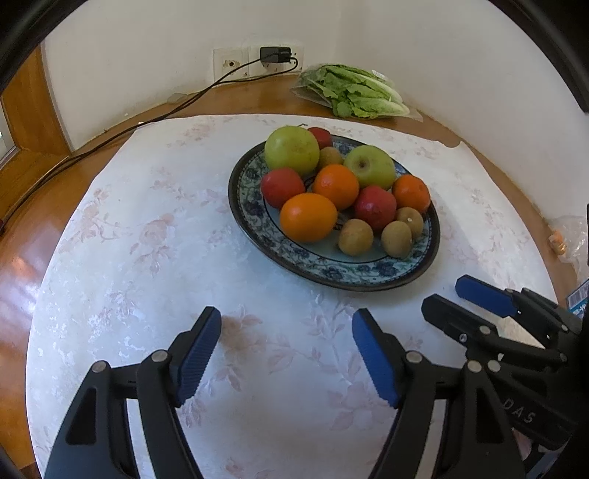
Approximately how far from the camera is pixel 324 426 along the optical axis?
9.3 cm

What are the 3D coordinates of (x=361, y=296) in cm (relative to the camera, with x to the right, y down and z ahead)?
(4.9, 2.9, 13.7)

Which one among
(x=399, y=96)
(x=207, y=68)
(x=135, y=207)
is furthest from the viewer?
(x=207, y=68)

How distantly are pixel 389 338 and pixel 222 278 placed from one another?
10.1 cm

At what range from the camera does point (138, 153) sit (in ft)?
0.705

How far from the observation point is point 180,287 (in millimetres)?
130

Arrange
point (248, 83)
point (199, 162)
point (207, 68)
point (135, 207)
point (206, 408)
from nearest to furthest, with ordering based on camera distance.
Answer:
point (206, 408) → point (135, 207) → point (199, 162) → point (207, 68) → point (248, 83)

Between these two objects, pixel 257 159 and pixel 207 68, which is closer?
pixel 257 159

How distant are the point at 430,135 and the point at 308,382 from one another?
470 mm

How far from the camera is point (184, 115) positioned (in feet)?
0.934

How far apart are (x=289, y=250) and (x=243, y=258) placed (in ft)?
0.100

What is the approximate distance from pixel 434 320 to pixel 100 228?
0.265 metres

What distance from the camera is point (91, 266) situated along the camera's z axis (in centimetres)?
12.8

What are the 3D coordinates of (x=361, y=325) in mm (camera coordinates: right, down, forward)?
(38, 36, 103)

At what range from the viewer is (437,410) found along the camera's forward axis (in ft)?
0.308

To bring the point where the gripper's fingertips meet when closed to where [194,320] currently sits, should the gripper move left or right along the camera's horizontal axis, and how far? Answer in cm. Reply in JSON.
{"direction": "left", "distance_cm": 5.3}

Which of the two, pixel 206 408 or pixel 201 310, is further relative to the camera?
pixel 201 310

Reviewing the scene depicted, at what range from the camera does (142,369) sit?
60mm

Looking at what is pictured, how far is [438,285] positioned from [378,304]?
6.2 centimetres

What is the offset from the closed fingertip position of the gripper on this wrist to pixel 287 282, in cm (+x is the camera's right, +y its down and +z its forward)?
(0.2, -1.6, 0.9)

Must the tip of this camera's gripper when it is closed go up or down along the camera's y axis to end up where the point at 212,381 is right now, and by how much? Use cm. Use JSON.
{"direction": "down", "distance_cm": 3.4}

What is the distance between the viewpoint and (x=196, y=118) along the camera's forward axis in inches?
10.71

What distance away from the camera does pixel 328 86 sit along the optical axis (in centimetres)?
29.9

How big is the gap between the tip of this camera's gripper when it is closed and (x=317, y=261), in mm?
37

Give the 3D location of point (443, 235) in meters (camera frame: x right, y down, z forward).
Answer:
(0.151, -0.016, 0.177)

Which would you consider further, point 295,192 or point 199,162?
point 199,162

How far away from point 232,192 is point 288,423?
0.488ft
